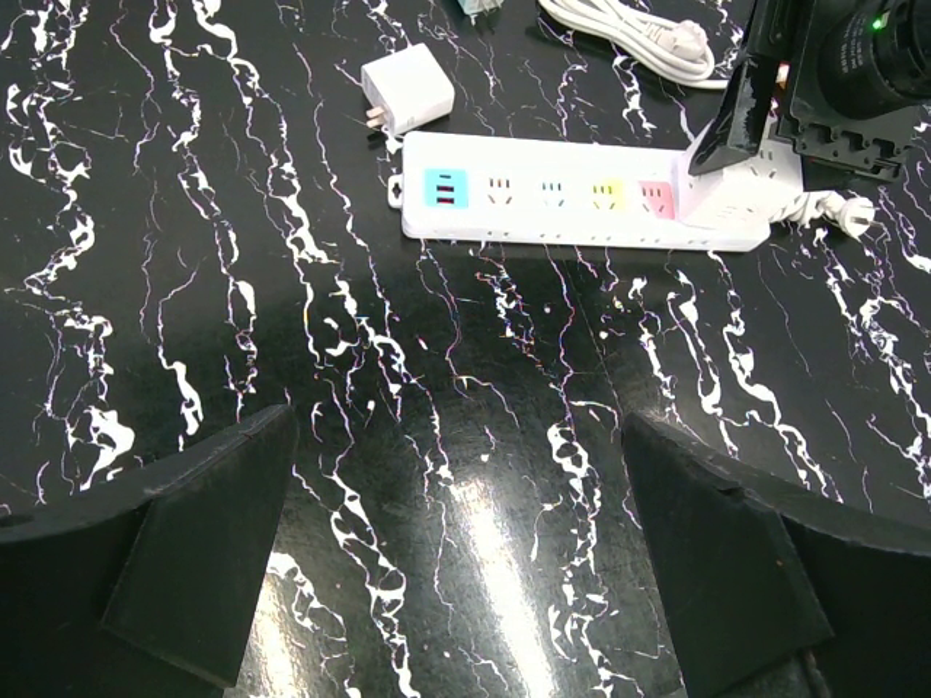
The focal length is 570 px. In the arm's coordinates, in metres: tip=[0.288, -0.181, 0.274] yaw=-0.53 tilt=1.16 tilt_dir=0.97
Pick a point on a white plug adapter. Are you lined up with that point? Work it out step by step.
White plug adapter: pixel (409, 90)
Spot straight below the gripper: (403, 486)
Gap right in the image ≈ -0.011 m
Gap up in the image ≈ 0.300 m
Image right, in the arm's axes = (cos(yaw), sin(yaw)) = (cos(-0.53), sin(-0.53)) = (0.863, -0.506)
Image up, in the arm's axes = (-sin(yaw), cos(yaw)) = (0.506, 0.863)
Move = gap right · image right + gap up · image up = -0.011 · (0.863, -0.506) + 0.300 · (0.506, 0.863) = (0.142, 0.264) m
Target = tip + move = (0.288, -0.181) + (0.142, 0.264) = (0.430, 0.083) m
Length of the move = √(0.142² + 0.264²) = 0.300 m
Lined up (within 0.02 m)? 0.300 ≥ 0.02, so no
